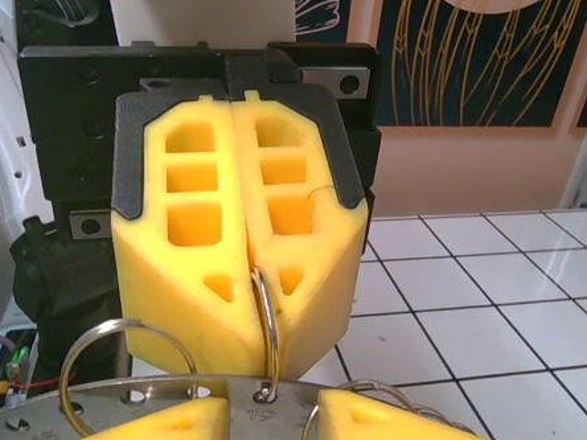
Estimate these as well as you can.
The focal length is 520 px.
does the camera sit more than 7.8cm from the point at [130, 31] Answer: Yes.
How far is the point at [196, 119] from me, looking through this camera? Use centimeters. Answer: ~11.4cm.
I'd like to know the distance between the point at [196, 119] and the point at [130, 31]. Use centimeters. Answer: ~5.1cm.
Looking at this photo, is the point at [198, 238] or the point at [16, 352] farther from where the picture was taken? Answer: The point at [16, 352].
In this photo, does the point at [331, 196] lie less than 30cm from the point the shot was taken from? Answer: Yes.
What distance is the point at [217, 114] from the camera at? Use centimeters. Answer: ~11.6cm.
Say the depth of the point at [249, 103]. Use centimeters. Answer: ~12.0cm.
